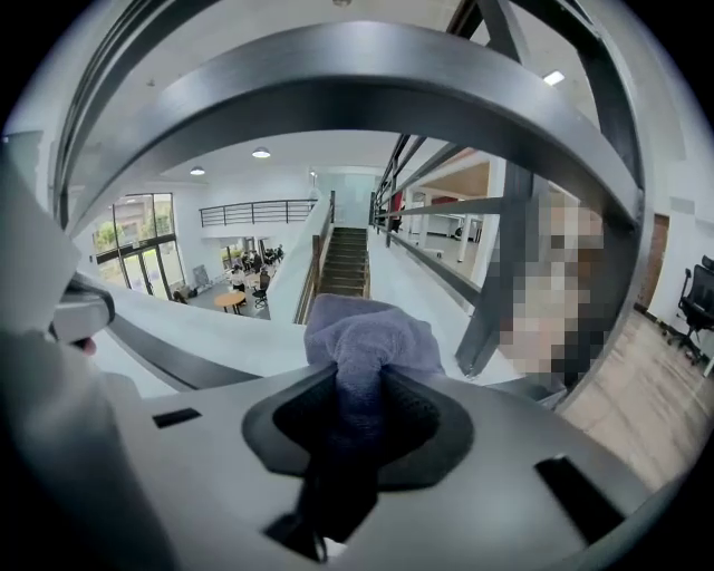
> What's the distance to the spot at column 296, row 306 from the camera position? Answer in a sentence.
The distance between the lens and the spot at column 296, row 306 is 321.1 centimetres.
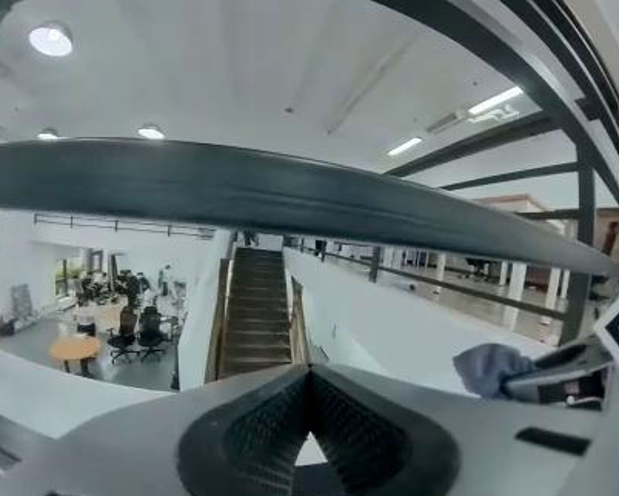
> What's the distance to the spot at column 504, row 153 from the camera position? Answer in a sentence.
The distance between the lens and the spot at column 504, row 153 is 389.0 centimetres.
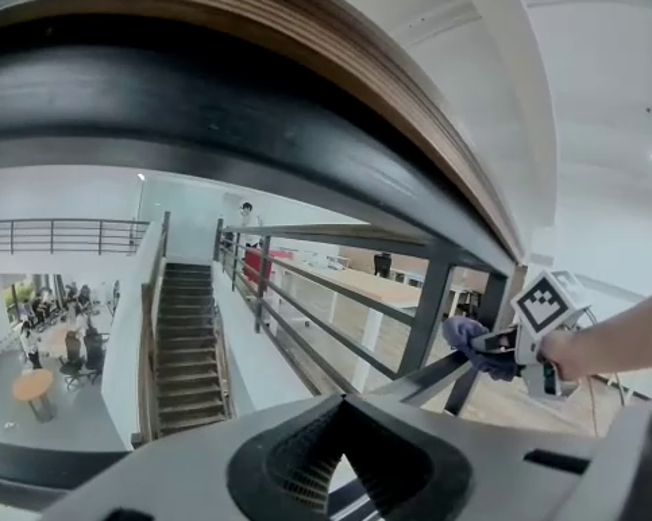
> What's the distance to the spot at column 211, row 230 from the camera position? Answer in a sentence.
The distance between the lens and the spot at column 211, row 230 is 673.2 centimetres.
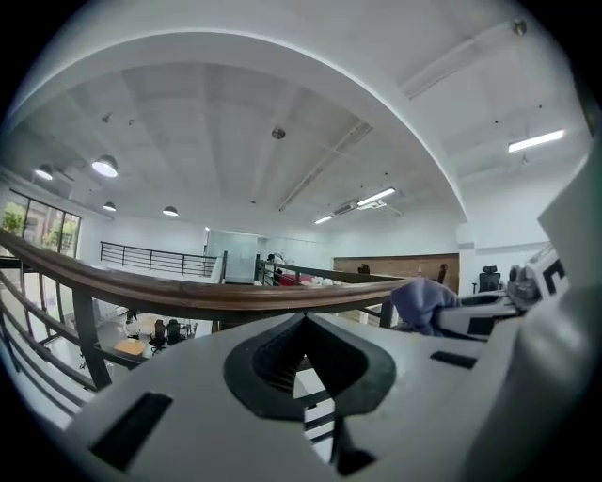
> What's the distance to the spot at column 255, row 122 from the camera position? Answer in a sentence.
The distance between the lens and the spot at column 255, row 122 is 227.5 centimetres.
